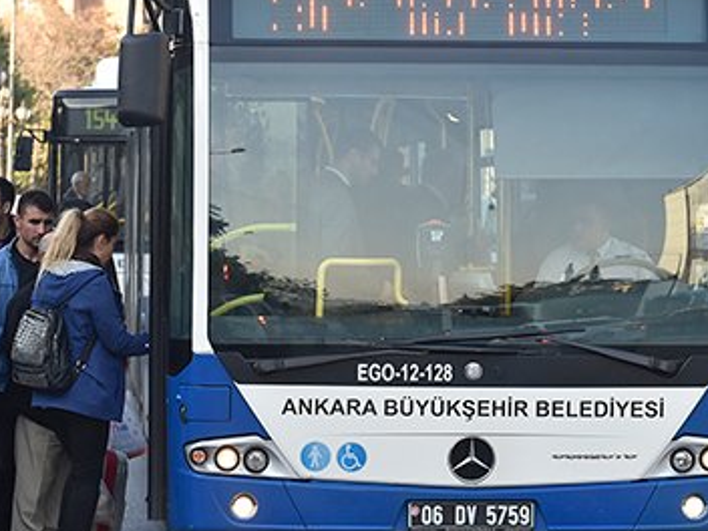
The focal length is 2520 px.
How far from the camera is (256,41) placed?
33.7 feet

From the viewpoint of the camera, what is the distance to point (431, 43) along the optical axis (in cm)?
1033

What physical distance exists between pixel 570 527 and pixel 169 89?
96.2 inches

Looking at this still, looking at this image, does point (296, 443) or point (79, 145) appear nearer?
point (296, 443)

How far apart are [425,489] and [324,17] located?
1973 mm

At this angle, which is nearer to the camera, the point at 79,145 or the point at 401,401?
the point at 401,401

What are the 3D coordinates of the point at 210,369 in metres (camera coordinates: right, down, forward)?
(-0.58, 0.42, 10.10)

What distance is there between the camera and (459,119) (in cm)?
1024

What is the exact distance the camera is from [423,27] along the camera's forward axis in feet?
33.9

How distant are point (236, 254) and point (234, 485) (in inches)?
36.5

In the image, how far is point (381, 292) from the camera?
1011 centimetres

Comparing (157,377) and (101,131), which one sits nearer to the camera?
(157,377)

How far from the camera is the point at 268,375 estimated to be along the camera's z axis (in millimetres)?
10074

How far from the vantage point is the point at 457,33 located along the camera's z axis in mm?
10353

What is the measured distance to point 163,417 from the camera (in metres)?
10.5

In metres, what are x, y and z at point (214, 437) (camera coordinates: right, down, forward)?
(-0.56, 0.69, 10.08)

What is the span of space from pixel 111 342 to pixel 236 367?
598mm

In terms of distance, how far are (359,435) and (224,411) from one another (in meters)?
0.55

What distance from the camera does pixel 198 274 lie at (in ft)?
33.2

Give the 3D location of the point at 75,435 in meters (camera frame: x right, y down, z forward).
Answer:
(-1.16, 0.71, 10.50)

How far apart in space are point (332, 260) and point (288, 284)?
0.20 m
